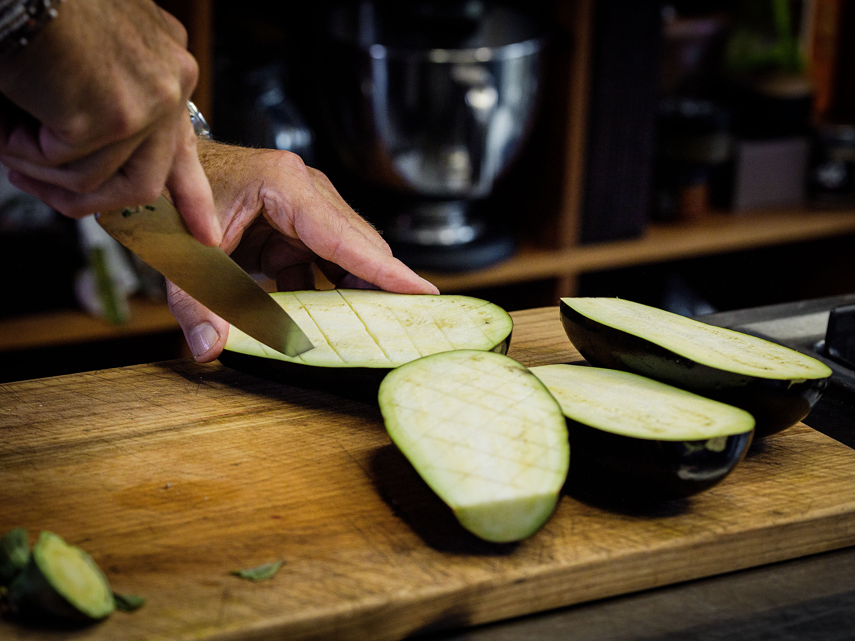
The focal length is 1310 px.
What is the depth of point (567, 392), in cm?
71.4
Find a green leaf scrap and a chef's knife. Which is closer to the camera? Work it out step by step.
Green leaf scrap: at (259, 572), depth ≈ 63.1 cm
Chef's knife: at (203, 272), depth ≈ 75.1 cm
Depths: 63.1 < 75.1
Closer to the camera: green leaf scrap
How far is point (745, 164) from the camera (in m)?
1.49
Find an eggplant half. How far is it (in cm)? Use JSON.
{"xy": [368, 336], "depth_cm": 79.1}
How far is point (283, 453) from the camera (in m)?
0.73
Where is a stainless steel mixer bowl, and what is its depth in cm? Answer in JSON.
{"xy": [432, 103], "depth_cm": 115.0}
